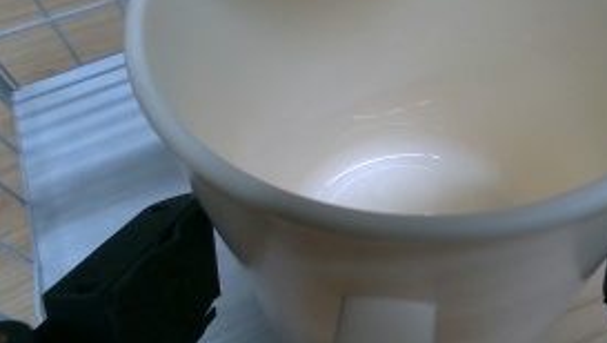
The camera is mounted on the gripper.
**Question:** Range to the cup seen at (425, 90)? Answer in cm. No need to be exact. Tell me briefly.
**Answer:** 13 centimeters.

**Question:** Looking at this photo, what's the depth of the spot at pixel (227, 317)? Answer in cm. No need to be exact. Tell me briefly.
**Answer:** Close to 14 centimeters.

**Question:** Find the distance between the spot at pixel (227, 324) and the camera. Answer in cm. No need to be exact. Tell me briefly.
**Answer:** The spot at pixel (227, 324) sits about 14 centimeters away.

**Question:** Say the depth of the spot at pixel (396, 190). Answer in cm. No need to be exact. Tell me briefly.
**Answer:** Around 14 centimeters.

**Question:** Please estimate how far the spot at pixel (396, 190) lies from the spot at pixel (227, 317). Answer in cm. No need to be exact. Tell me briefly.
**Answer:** It comes to 6 centimeters.

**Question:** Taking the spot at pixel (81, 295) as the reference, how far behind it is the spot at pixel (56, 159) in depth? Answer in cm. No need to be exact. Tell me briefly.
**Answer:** The spot at pixel (56, 159) is 11 centimeters farther back.

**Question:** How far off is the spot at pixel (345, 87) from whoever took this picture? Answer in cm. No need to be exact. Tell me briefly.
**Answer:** Its depth is about 13 centimeters.

